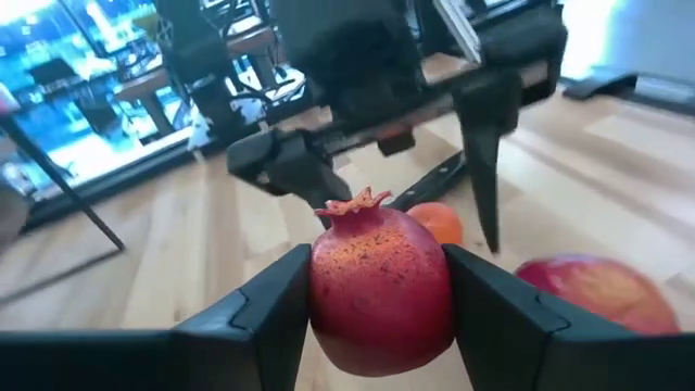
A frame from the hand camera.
Estimate the camera's range to the red pomegranate. [centimetres] Leave out the unit.

8.6

what sideways move puts the gripper in line with the red pomegranate (centimetres)? Leave out the unit. Use signs: + is right.

-0.3

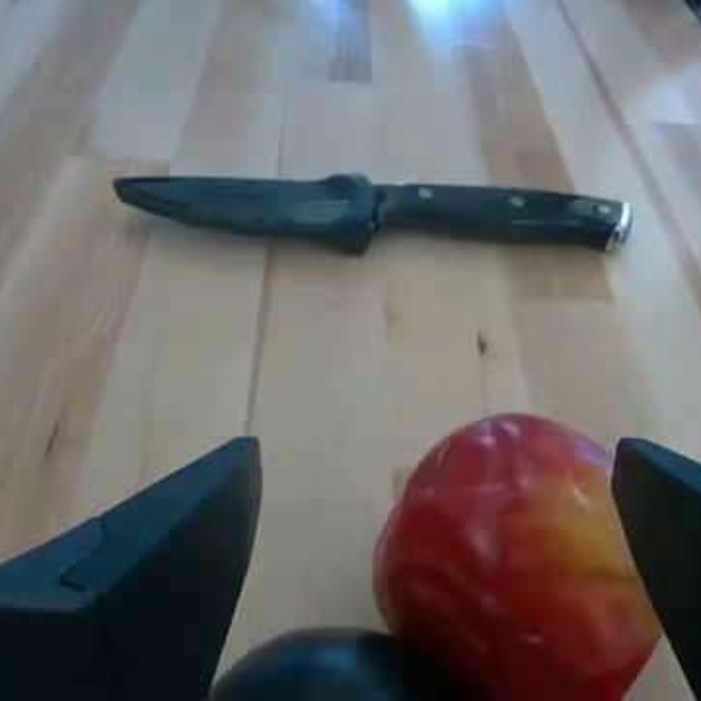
Estimate the camera's range to the knife at pixel (368, 207). [centimetres] Leave out the unit.

23.6

what sideways move puts the gripper in line with the knife at pixel (368, 207) (centimetres)? Leave out the unit. Use signs: + is right.

-1.9

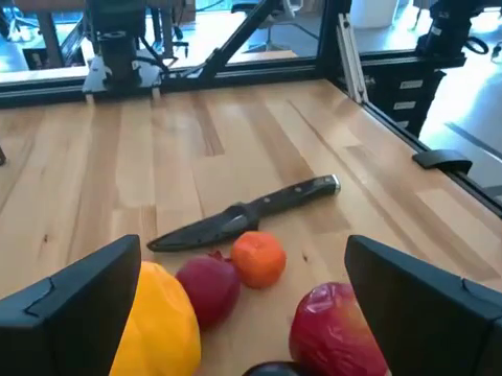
Estimate the camera's range to the knife. [centimetres] Leave out the unit.

30.6

